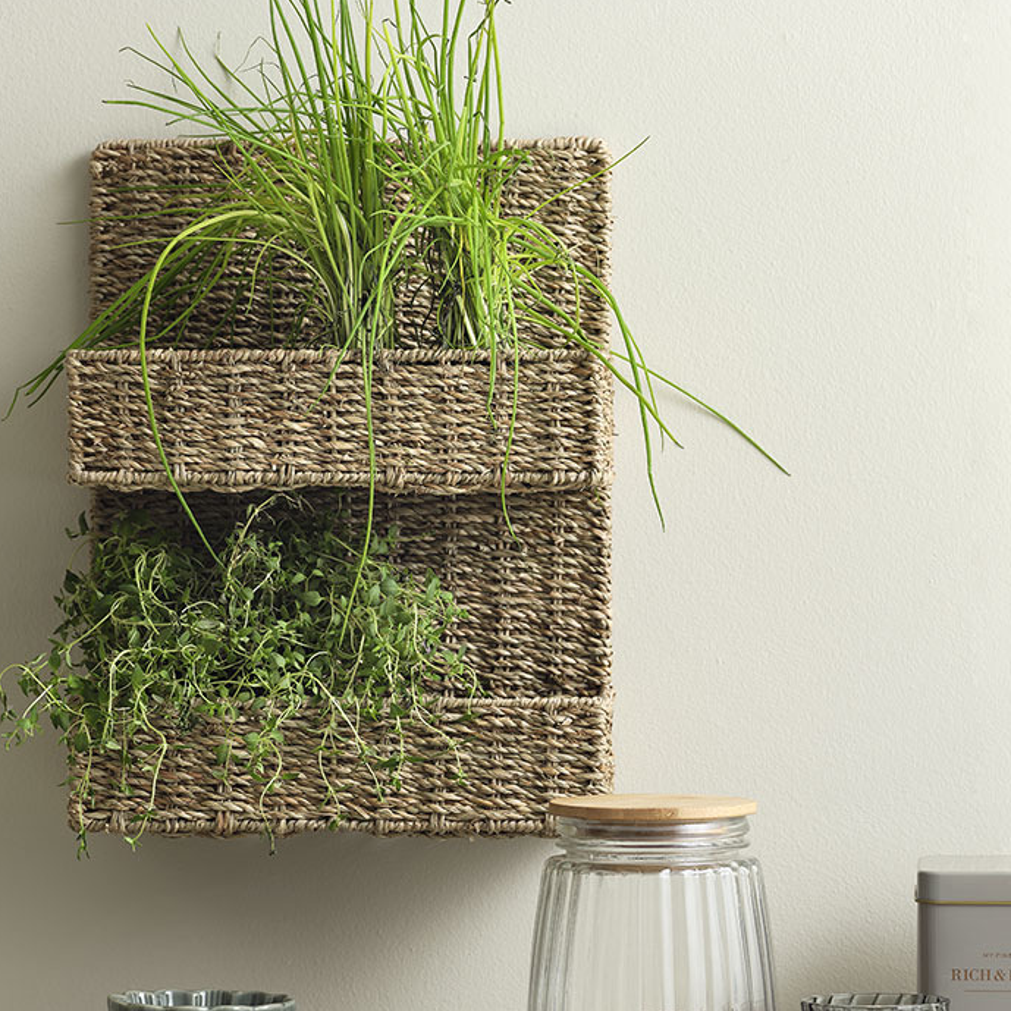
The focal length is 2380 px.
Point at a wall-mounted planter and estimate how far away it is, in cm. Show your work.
Location: (424, 498)
Edges: (195, 146), (518, 832)
Size in pixels = sqrt((518 - 195)**2 + (832 - 146)**2) = 758 px
Physical size ~ 48.4 cm
Distance = focal length * physical size / size in pixels = 2380 * 48.4 / 758 = 152.0 cm
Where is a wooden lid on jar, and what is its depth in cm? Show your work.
Location: (650, 807)
Edges: (549, 807), (754, 807)
Size in pixels = 754 - 549 = 205 px
Physical size ~ 12.6 cm
Distance = focal length * physical size / size in pixels = 2380 * 12.6 / 205 = 146.3 cm
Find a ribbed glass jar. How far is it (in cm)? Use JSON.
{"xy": [653, 980], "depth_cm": 145.6}
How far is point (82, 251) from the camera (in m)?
1.66
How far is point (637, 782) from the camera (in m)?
1.63
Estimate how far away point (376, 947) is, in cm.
163.5
